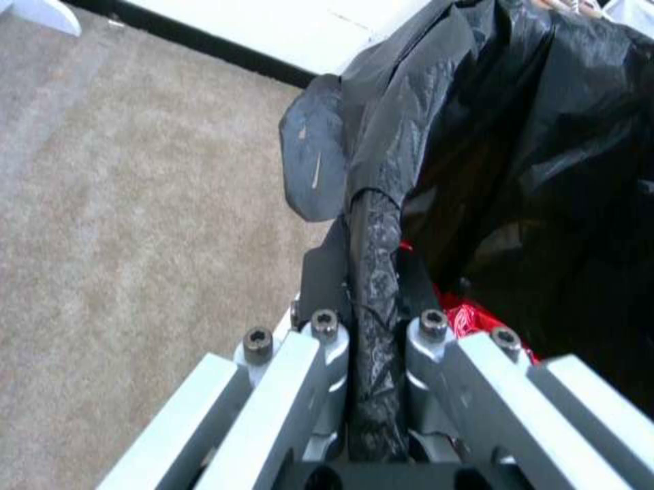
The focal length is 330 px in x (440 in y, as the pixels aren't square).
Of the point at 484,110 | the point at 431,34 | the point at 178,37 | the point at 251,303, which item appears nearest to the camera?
the point at 431,34

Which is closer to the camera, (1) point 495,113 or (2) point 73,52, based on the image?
(1) point 495,113

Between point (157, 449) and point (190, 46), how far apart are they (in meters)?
1.11

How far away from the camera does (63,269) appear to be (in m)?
0.53

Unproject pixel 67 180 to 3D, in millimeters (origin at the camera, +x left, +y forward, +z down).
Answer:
(484, 619, -91)

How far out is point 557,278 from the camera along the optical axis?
0.20 meters

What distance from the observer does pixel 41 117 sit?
0.67 m

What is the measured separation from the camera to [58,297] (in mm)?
510

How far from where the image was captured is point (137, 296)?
0.55 meters

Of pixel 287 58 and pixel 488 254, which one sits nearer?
pixel 488 254

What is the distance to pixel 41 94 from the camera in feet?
2.32

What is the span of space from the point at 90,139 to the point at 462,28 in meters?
0.79

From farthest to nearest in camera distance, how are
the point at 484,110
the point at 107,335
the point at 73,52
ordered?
the point at 73,52 > the point at 107,335 > the point at 484,110

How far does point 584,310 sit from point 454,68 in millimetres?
156

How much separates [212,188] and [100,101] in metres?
0.30

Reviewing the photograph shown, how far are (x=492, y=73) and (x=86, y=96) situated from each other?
2.893ft

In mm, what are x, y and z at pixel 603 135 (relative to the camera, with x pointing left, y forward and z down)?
(-142, 169, -42)

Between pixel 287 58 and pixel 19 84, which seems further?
pixel 287 58

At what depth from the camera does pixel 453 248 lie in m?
0.20

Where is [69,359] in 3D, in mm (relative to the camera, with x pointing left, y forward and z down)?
(367, 474, 123)

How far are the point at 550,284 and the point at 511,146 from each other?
75 millimetres

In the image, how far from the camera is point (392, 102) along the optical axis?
11.6 centimetres

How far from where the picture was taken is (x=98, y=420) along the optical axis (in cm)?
45.1
